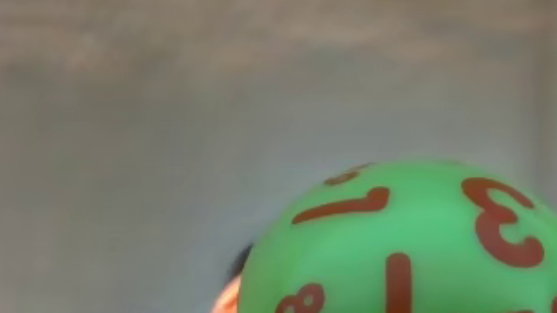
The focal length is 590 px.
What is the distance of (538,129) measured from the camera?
27.1 cm

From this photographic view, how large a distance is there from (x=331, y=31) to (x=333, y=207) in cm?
22.0

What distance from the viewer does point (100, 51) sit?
303mm

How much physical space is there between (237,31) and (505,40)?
0.421 ft

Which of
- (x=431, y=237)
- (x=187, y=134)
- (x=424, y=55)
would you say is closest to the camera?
(x=431, y=237)

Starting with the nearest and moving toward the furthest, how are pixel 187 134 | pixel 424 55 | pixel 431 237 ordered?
pixel 431 237, pixel 424 55, pixel 187 134

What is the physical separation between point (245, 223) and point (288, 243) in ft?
0.751

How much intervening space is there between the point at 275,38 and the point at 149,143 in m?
0.080

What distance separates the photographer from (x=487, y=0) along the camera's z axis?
0.880 feet

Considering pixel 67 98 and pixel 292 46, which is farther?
pixel 67 98

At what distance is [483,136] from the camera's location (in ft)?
0.905

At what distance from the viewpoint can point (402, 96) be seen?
28.1 cm

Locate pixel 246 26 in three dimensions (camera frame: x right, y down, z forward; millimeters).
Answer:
(-14, -62, 289)

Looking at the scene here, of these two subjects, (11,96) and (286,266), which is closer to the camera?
(286,266)

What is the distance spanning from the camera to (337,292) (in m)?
0.065

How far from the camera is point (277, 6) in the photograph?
0.937 feet

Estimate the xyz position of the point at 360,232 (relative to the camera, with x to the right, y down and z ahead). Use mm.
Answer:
(10, 9, 68)

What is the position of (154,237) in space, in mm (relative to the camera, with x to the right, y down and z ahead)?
(-59, 41, 309)

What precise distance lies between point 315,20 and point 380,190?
0.726ft

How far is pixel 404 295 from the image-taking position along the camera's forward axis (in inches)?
2.43

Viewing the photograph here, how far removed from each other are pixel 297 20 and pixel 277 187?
0.081 meters

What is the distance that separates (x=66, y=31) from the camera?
30.4 centimetres

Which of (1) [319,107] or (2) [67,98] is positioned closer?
(1) [319,107]
